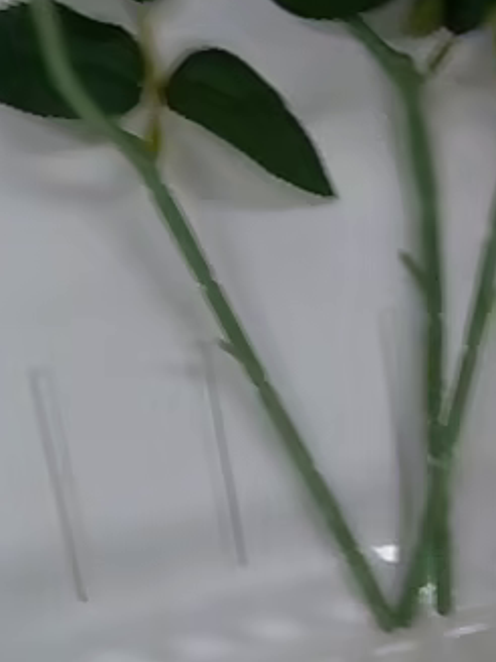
Q1. Where along the depth axis is pixel <47, 325>, counting from the camera?
(a) 9.2 inches
(b) 13.3 inches
A1. a

Q2. Depth estimate for pixel <374, 612>, please.
(a) 10.1 inches
(b) 14.4 inches
A2. a

Q3. distance pixel <89, 580> and pixel <468, 497>
(a) 4.9 inches
(b) 11.7 inches
(c) 7.6 inches
A3. a

Q4. depth of pixel <19, 634>
(a) 9.6 inches
(b) 4.7 inches
A4. a

